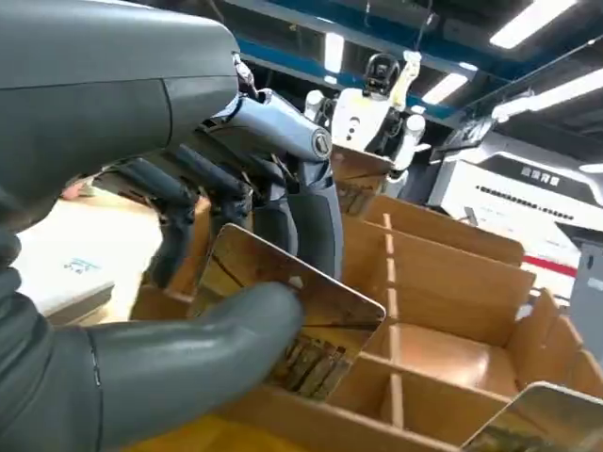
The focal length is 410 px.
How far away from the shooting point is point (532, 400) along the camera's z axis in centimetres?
10.7

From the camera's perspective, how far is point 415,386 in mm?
144

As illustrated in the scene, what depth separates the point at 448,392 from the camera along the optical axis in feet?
0.472

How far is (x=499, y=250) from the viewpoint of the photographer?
24.9 centimetres

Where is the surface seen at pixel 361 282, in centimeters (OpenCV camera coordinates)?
(3.4, 3.2, 23.2)

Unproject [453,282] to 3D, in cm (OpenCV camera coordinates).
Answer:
(8.8, 3.2, 23.7)

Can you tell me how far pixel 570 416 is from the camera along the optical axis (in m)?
0.108

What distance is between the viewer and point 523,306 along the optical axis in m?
0.244

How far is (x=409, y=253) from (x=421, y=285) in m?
0.021

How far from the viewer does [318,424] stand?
0.122m

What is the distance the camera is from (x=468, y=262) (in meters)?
0.234

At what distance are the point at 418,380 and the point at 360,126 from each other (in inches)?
87.05

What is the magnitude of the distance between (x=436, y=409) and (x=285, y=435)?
57 mm

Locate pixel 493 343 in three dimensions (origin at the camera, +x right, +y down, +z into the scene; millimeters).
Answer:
(114, 70, 244)

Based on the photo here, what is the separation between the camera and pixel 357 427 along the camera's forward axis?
0.398 ft

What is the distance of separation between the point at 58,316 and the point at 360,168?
186 millimetres

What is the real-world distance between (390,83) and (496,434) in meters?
2.371
